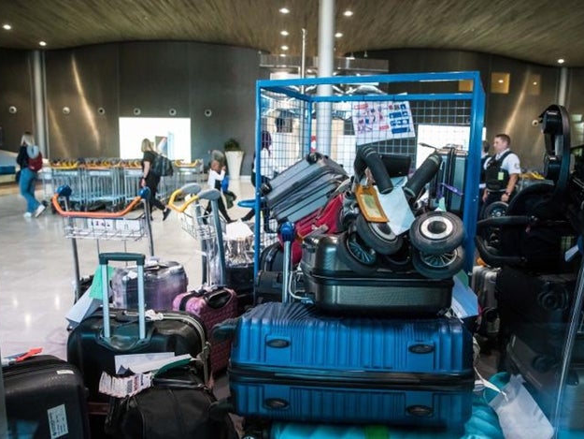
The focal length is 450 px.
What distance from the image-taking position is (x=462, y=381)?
147cm

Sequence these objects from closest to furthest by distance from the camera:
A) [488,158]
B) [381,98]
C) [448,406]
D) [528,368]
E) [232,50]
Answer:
[448,406] → [528,368] → [381,98] → [488,158] → [232,50]

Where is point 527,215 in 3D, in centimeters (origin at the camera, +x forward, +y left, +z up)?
(207, -109, 2)

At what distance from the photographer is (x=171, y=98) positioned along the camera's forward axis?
16.0 meters

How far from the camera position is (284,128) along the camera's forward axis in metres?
3.92

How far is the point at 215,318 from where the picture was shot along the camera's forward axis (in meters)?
2.66

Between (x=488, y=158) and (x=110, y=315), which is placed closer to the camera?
(x=110, y=315)

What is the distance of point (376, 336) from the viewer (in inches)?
59.7

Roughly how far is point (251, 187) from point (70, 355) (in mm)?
12373

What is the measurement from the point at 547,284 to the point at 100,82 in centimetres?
1690

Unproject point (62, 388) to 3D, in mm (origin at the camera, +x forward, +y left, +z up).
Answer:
(1606, 804, -592)

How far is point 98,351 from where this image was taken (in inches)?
78.2

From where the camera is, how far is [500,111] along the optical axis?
51.4 feet

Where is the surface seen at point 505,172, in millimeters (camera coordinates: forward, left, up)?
(5696, -2718, 595)

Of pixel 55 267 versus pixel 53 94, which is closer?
pixel 55 267

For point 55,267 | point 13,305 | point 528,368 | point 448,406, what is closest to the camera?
point 448,406

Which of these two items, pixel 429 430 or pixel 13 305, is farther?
pixel 13 305

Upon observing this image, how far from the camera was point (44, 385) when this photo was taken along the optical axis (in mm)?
1580

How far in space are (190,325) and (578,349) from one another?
163 centimetres

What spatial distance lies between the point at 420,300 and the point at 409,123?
1.99m

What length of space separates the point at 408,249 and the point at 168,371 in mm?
1097

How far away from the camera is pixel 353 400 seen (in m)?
1.48

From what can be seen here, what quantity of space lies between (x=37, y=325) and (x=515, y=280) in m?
3.12
